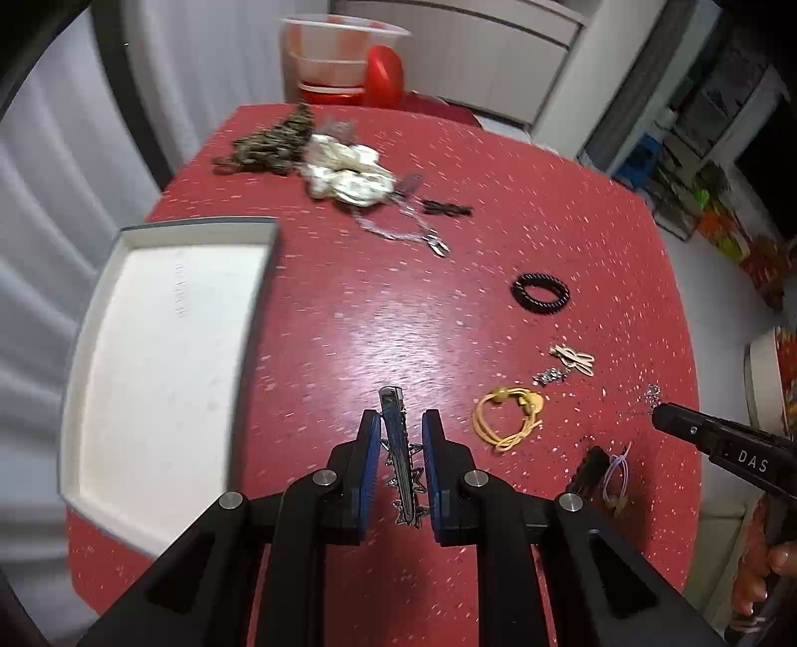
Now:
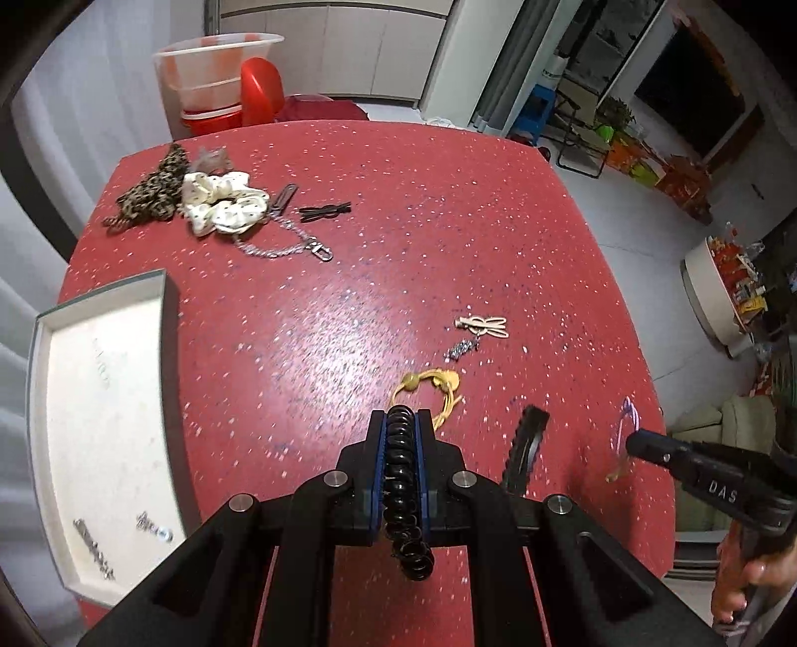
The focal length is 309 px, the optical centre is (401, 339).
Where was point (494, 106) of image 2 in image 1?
[602, 146]
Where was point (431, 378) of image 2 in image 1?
[518, 397]
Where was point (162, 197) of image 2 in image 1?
[283, 151]
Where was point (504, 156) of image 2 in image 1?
[614, 199]
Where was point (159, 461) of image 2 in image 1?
[216, 404]
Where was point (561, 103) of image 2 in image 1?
[665, 157]
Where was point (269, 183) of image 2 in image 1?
[393, 167]
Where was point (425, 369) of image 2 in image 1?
[515, 386]
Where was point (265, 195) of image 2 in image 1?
[391, 177]
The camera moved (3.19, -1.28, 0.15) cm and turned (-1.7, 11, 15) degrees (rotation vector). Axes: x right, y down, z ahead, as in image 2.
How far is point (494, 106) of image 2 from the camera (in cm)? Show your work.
Match in image 1: (602, 146)
Lens distortion: too large to triangulate
Estimated depth ≈ 123.4 cm
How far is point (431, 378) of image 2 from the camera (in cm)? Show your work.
Match in image 1: (518, 397)
Lens distortion: too large to triangulate
Estimated depth ≈ 25.4 cm
